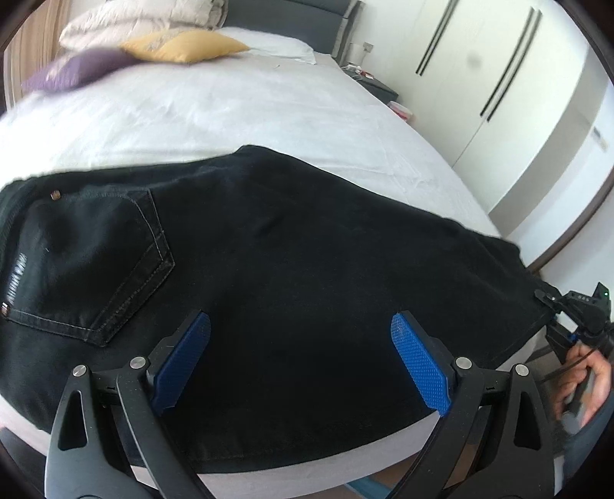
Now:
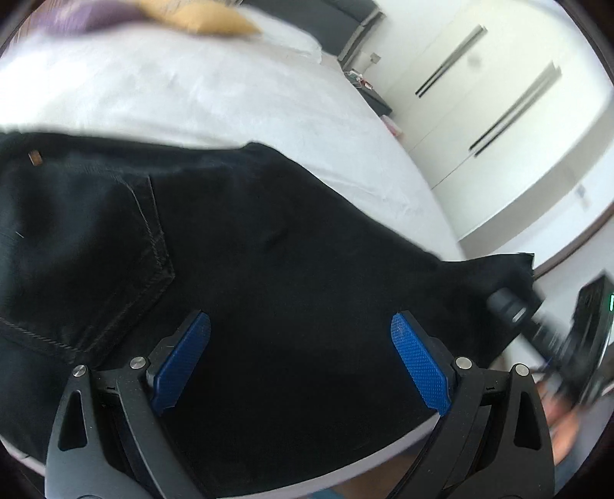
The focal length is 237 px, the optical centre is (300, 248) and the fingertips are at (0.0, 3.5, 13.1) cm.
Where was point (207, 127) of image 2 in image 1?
[204, 143]
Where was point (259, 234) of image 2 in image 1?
[255, 221]
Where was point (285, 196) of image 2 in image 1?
[278, 186]
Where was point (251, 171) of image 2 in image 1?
[242, 169]
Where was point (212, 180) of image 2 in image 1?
[205, 183]
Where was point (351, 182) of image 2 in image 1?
[353, 165]
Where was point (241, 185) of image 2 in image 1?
[233, 183]
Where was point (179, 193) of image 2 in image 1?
[179, 198]
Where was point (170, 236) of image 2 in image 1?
[169, 234]
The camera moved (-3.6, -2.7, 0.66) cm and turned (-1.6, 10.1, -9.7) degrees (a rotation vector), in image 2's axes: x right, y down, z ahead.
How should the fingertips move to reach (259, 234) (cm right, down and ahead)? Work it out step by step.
Same point in image 1: (255, 221)
Lens distortion: small
Corrected for the turn = (255, 221) rotated by (1.6, -10.1, 9.7) degrees = (216, 202)
Shift in x = 216 - 259 = -43 px
Pixels from centre = 216 - 300 = -84 px
Depth = (focal length * move right - pixels from centre * move ahead) / shift = (237 * (-3.6) - (-84) * 0.66) / (-43) = (-853.2 - (-55.44)) / (-43) = -797.76 / (-43) = 18.6 cm
Right of the camera = (x - centre x) * depth / focal length = (259 - 300) * 18.6 / 237 = -3.2 cm
Down from the camera = (y - centre y) * depth / focal length = (234 - 248) * 18.6 / 237 = -1.1 cm
Offset = (right, down, depth) - fingertips = (-3.2, -1.1, 18.6) - (0.0, 3.5, 13.1) = (-3.2, -4.6, 5.5) cm
Is that point where the fingertips would close? no
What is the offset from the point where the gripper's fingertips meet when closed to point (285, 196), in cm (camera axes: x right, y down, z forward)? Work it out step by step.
Same point in image 1: (278, 186)
Lens distortion: small
Corrected for the turn = (278, 186) rotated by (1.6, -10.1, 9.7) degrees = (246, 170)
Shift in x = 246 - 285 = -39 px
Pixels from centre = 246 - 300 = -54 px
Depth = (focal length * move right - pixels from centre * move ahead) / shift = (237 * (-3.6) - (-54) * 0.66) / (-39) = (-853.2 - (-35.64)) / (-39) = -817.56 / (-39) = 21.0 cm
Right of the camera = (x - centre x) * depth / focal length = (285 - 300) * 21.0 / 237 = -1.3 cm
Down from the camera = (y - centre y) * depth / focal length = (196 - 248) * 21.0 / 237 = -4.6 cm
Offset = (right, down, depth) - fingertips = (-1.3, -4.6, 21.0) - (0.0, 3.5, 13.1) = (-1.3, -8.1, 7.9) cm
Is that point where the fingertips would close? no
